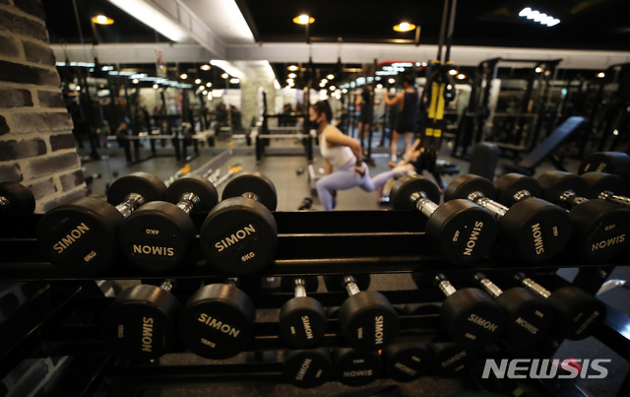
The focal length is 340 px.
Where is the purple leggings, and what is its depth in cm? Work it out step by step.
Position in the image: (348, 182)
Edge pixels: (317, 190), (395, 171)
Size in pixels = √((395 − 317)² + (190 − 171)²) = 80 px
Physical size ≈ 75.8 cm
Depth = focal length × physical size / size in pixels = 340 × 75.8 / 80 = 322.1 cm
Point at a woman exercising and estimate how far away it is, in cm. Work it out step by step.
Position in the image: (343, 159)
Edge pixels: (311, 106), (368, 191)
Size in pixels = √((368 − 311)² + (191 − 106)²) = 102 px
Physical size ≈ 96.6 cm
Depth = focal length × physical size / size in pixels = 340 × 96.6 / 102 = 322.0 cm
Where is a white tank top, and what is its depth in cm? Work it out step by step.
Position in the image: (335, 152)
Edge pixels: (320, 137), (346, 163)
Size in pixels = √((346 − 320)² + (163 − 137)²) = 37 px
Physical size ≈ 34.1 cm
Depth = focal length × physical size / size in pixels = 340 × 34.1 / 37 = 313.4 cm
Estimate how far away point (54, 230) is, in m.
1.192
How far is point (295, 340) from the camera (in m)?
1.389
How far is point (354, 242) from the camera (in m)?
1.347
